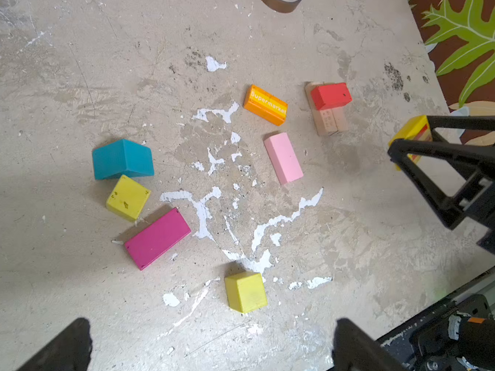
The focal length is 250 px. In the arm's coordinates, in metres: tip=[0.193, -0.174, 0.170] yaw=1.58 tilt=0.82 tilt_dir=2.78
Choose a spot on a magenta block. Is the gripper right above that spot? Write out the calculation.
Magenta block: at (167, 231)
Spot straight below the gripper: (149, 296)
Offset right in the image ≈ 0.013 m
Offset up in the image ≈ 0.058 m
Image right, in the arm's axes = (cos(yaw), sin(yaw)) = (cos(1.58), sin(1.58)) = (-0.009, 1.000)
Image up, in the arm's axes = (-sin(yaw), cos(yaw)) = (-1.000, -0.009)
Move = offset right × image right + offset up × image up = 0.013 × (-0.009, 1.000) + 0.058 × (-1.000, -0.009) = (-0.058, 0.012) m
Goal = tip + move = (0.193, -0.174) + (-0.058, 0.012) = (0.135, -0.162) m
Distance to move = √((-0.058)² + 0.012²) = 0.059 m
Lined up (within 0.02 m)? 0.059 ≥ 0.02, so no
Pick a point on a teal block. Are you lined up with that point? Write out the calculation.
Teal block: at (123, 157)
Spot straight below the gripper: (149, 296)
Offset right in the image ≈ -0.035 m
Offset up in the image ≈ 0.118 m
Image right, in the arm's axes = (cos(yaw), sin(yaw)) = (cos(1.58), sin(1.58)) = (-0.009, 1.000)
Image up, in the arm's axes = (-sin(yaw), cos(yaw)) = (-1.000, -0.009)
Move = offset right × image right + offset up × image up = -0.035 × (-0.009, 1.000) + 0.118 × (-1.000, -0.009) = (-0.118, -0.036) m
Goal = tip + move = (0.193, -0.174) + (-0.118, -0.036) = (0.075, -0.210) m
Distance to move = √((-0.118)² + (-0.036)²) = 0.123 m
Lined up (within 0.02 m)? 0.123 ≥ 0.02, so no
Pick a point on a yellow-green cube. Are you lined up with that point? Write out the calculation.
Yellow-green cube: at (246, 296)
Spot straight below the gripper: (149, 296)
Offset right in the image ≈ 0.090 m
Offset up in the image ≈ -0.001 m
Image right, in the arm's axes = (cos(yaw), sin(yaw)) = (cos(1.58), sin(1.58)) = (-0.009, 1.000)
Image up, in the arm's axes = (-sin(yaw), cos(yaw)) = (-1.000, -0.009)
Move = offset right × image right + offset up × image up = 0.090 × (-0.009, 1.000) + (-0.001) × (-1.000, -0.009) = (0.000, 0.090) m
Goal = tip + move = (0.193, -0.174) + (0.000, 0.090) = (0.193, -0.084) m
Distance to move = √(0.000² + 0.090²) = 0.090 m
Lined up (within 0.02 m)? 0.090 ≥ 0.02, so no
